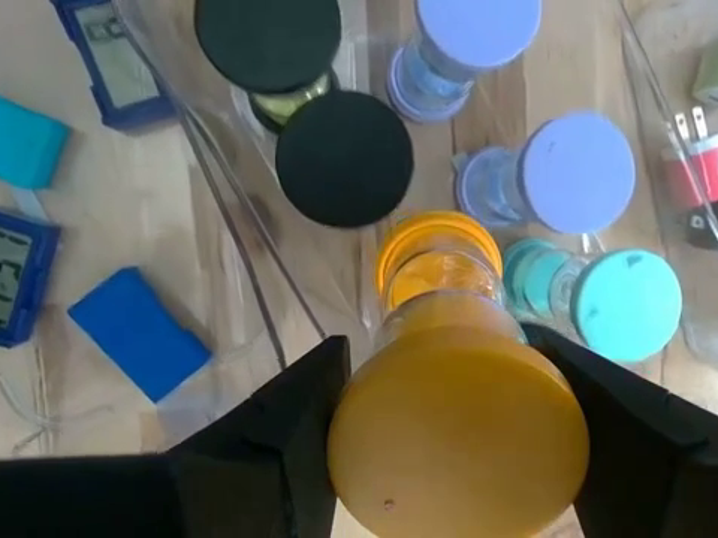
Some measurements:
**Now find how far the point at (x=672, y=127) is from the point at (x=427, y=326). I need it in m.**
0.272

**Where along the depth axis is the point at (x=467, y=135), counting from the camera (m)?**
0.266

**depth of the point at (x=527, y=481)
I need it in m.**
0.073

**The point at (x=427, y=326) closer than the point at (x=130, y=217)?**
Yes.

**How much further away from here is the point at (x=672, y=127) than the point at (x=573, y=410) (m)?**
0.197

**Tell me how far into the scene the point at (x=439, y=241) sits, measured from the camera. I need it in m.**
0.149

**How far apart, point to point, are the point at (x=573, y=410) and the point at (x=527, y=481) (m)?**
0.013

